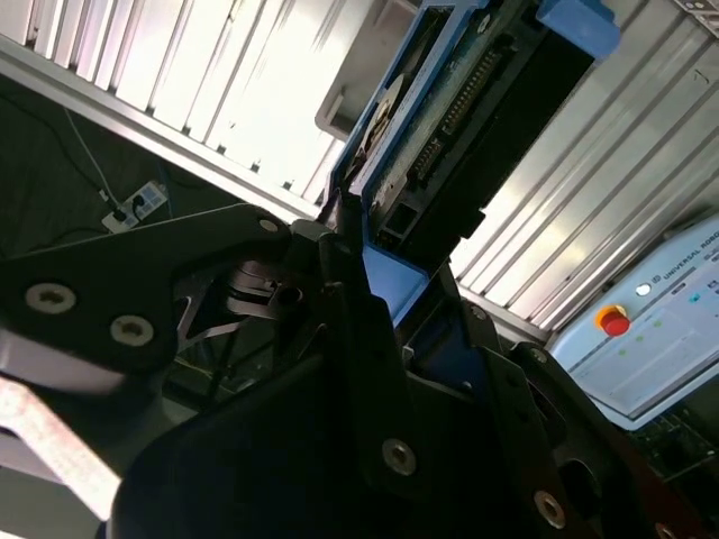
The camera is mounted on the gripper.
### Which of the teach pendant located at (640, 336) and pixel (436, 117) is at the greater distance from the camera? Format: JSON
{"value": "teach pendant located at (640, 336)"}

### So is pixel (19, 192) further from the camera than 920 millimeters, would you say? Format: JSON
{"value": true}

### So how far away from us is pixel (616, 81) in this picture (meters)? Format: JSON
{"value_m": 0.442}

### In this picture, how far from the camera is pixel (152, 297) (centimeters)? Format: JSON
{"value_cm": 7.4}

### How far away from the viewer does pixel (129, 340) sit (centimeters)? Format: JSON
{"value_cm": 6.5}

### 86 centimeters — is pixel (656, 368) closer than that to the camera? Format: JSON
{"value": true}

